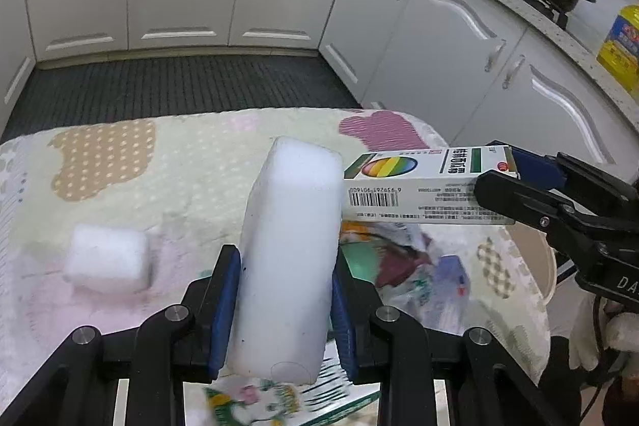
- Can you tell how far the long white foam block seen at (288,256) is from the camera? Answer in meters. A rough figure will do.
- 0.10 meters
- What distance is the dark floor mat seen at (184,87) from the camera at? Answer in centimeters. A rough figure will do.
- 117 centimeters
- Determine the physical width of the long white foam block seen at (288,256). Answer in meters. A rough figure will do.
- 0.03 meters
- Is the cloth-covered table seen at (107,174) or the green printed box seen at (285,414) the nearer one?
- The green printed box
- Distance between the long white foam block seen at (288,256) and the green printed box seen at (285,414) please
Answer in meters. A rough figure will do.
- 0.11 meters
